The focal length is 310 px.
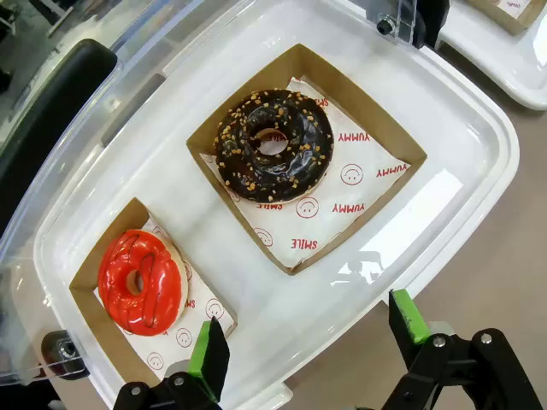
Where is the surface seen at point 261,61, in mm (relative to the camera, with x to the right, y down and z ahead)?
(-10, -139, 269)

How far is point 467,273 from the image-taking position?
0.694ft

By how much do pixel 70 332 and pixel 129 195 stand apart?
0.162 metres

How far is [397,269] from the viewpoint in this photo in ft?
0.703

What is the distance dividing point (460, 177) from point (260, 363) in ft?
0.718

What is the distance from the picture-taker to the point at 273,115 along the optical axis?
22.5cm

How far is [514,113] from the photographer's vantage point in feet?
0.699

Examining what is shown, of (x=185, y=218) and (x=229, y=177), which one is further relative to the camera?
(x=185, y=218)

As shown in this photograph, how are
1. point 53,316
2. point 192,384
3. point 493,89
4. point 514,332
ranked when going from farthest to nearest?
point 53,316 > point 493,89 > point 514,332 > point 192,384

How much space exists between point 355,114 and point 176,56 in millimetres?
191

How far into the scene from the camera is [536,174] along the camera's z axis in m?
0.204

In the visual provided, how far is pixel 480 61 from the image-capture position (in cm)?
20.2

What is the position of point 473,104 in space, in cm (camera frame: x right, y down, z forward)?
(16.2, -8.4, 20.3)

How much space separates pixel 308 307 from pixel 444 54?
0.259 m

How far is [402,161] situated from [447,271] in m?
0.095

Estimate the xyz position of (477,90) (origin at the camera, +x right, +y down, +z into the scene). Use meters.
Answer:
(0.168, -0.098, 0.201)

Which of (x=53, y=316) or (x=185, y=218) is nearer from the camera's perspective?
(x=185, y=218)

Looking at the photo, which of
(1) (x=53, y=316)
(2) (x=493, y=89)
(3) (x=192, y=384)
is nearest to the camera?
(3) (x=192, y=384)

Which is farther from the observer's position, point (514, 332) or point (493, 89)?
point (493, 89)

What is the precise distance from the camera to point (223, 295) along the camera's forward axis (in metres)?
0.247

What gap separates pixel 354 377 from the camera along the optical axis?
0.221 metres

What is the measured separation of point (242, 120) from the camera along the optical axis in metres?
0.227

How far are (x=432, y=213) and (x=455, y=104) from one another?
0.303ft
